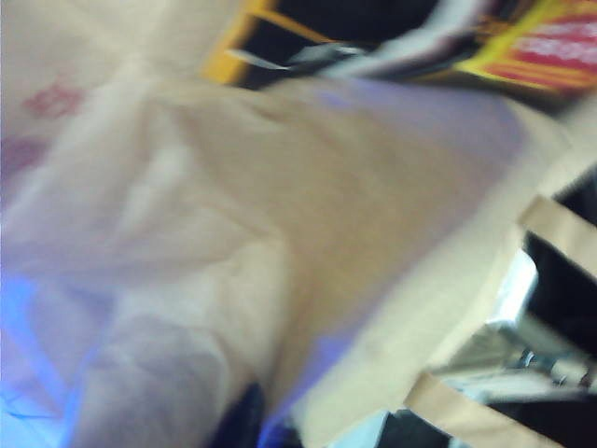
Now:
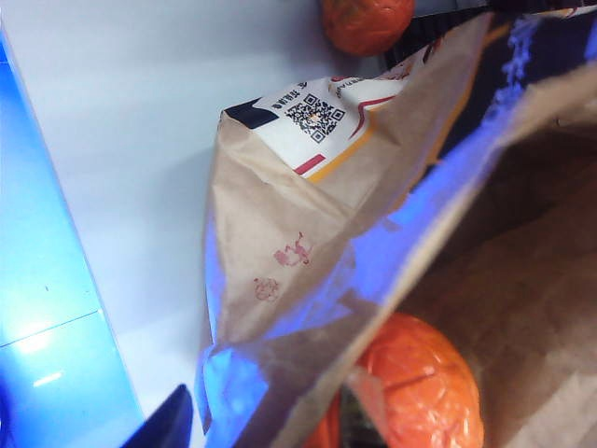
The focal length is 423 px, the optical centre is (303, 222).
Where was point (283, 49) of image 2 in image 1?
out of view
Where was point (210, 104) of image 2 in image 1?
out of view
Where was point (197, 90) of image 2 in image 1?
out of view
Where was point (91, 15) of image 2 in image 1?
out of view
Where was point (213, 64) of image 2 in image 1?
out of view
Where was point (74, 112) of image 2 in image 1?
out of view
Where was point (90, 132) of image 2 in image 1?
out of view
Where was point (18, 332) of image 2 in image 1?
out of view
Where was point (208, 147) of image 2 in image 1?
out of view
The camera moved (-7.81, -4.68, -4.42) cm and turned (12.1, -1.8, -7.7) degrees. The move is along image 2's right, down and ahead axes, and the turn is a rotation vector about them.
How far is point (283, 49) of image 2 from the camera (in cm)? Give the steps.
Match in image 1: out of view, so can't triangulate
Depth ≈ 35.6 cm
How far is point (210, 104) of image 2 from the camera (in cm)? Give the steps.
Match in image 1: out of view, so can't triangulate
Depth ≈ 32.0 cm
